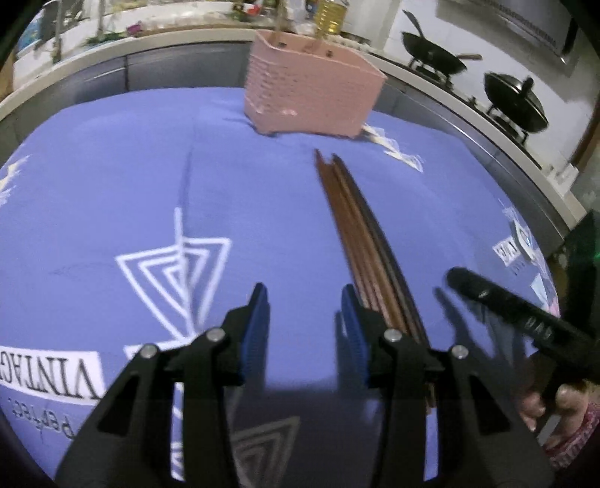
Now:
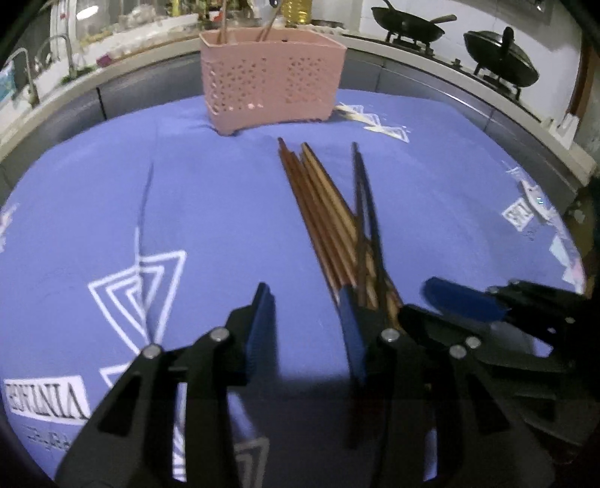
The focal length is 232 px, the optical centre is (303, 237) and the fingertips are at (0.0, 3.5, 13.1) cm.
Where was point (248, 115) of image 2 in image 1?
[289, 120]
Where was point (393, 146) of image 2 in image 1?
[408, 174]
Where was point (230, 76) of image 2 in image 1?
[282, 81]
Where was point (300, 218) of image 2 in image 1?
[335, 226]
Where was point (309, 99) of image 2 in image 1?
[344, 117]
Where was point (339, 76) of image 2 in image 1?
[373, 102]
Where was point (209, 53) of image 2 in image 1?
[267, 54]
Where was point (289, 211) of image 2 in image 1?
[326, 218]
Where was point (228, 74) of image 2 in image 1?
[281, 78]
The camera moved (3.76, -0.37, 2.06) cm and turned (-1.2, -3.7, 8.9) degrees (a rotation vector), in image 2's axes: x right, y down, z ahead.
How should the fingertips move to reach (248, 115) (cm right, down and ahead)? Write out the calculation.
Match in image 1: (289, 120)
Lens distortion: too large to triangulate
Estimated depth ≈ 22.3 cm
Right of the camera ≈ -6.1 cm
Down from the camera ≈ -13.3 cm
From the fingertips = (right, down, depth) - fingertips = (-6.1, -13.3, 22.3) - (0.0, 3.5, 13.1) = (-6.1, -16.8, 9.2) cm
Is that point where the fingertips would close? no
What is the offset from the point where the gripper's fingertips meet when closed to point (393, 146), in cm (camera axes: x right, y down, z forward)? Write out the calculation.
Match in image 1: (408, 174)
Lens distortion: too large to triangulate
Estimated depth ≈ 25.1 cm
Right of the camera ≈ 10.8 cm
Down from the camera ≈ -11.0 cm
From the fingertips = (right, down, depth) - fingertips = (10.8, -11.0, 25.1) - (0.0, 3.5, 13.1) = (10.8, -14.5, 12.0) cm
Is that point where the fingertips would close? no
